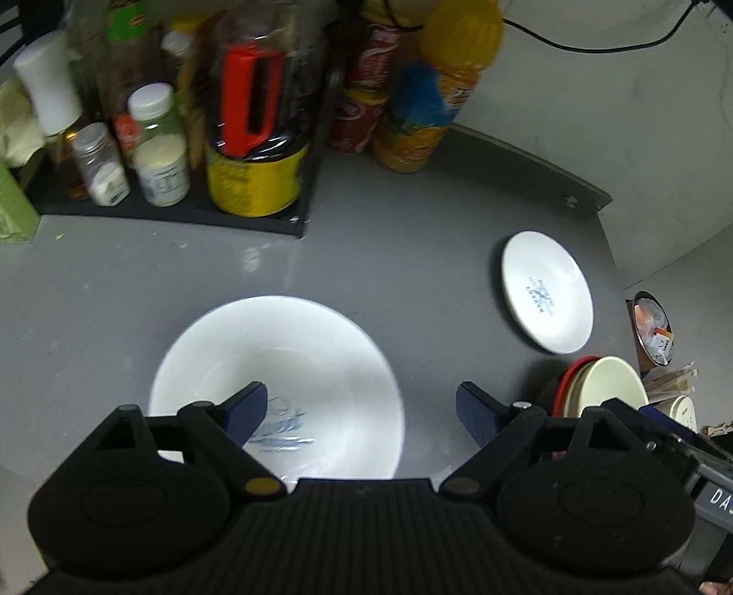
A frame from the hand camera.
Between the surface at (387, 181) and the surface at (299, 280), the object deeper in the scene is the surface at (387, 181).
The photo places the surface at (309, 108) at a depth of 233 mm.
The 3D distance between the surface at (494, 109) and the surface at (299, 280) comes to 357 mm.
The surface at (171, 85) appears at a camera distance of 206 mm.
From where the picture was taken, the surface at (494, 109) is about 394 mm away.
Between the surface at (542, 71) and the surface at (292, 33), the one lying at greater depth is the surface at (542, 71).
